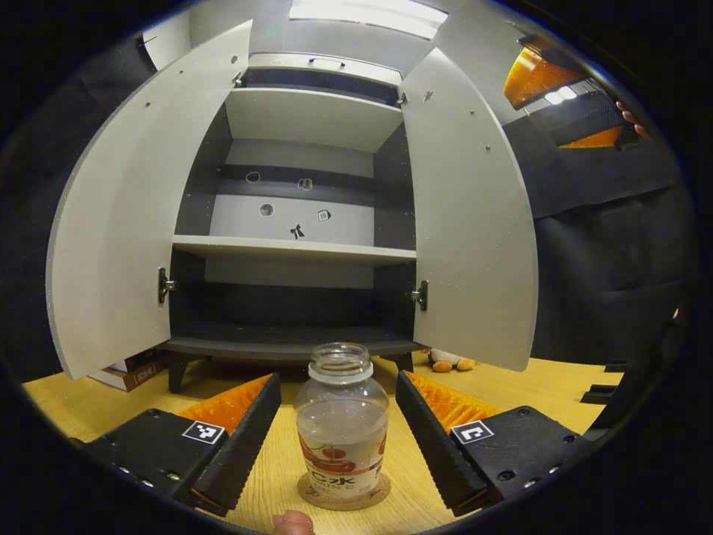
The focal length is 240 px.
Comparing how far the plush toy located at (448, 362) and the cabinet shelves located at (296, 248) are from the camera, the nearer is the cabinet shelves.
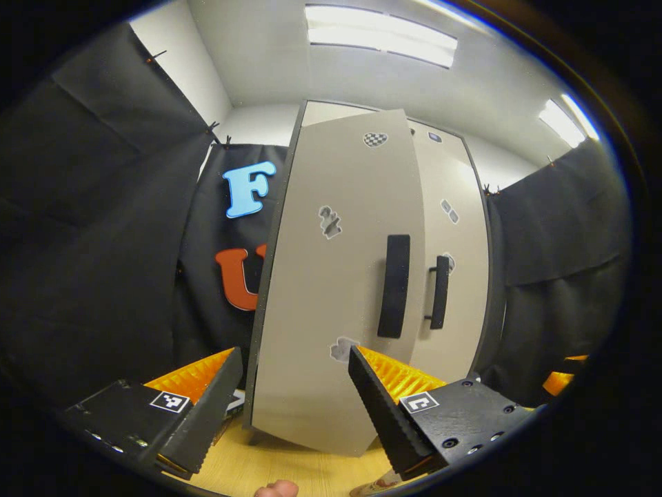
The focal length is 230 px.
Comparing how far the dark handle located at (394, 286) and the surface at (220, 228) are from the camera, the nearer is the dark handle located at (394, 286).
